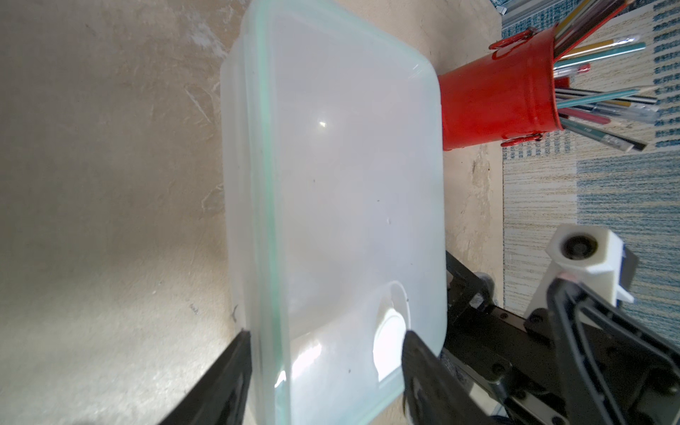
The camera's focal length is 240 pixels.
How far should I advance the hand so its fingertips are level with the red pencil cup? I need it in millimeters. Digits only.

199

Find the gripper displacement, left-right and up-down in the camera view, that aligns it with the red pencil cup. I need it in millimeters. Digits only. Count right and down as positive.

(+172, -76)

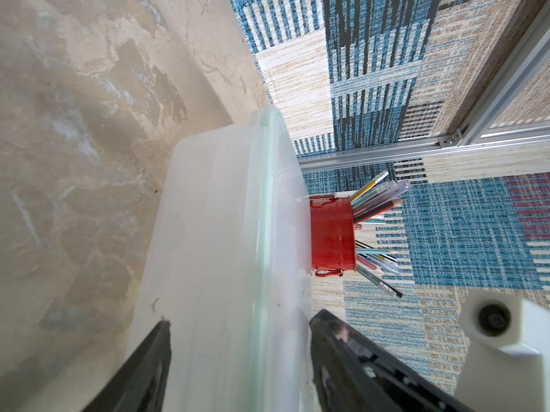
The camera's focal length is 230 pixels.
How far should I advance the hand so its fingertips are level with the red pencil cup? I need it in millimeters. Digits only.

174

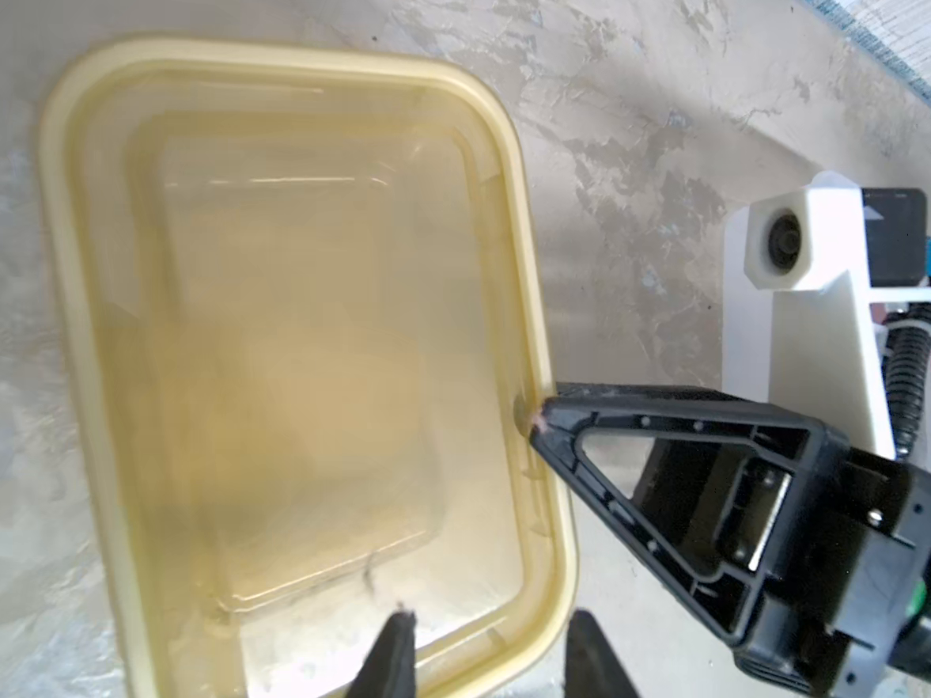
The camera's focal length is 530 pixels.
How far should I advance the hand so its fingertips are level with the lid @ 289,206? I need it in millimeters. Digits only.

135

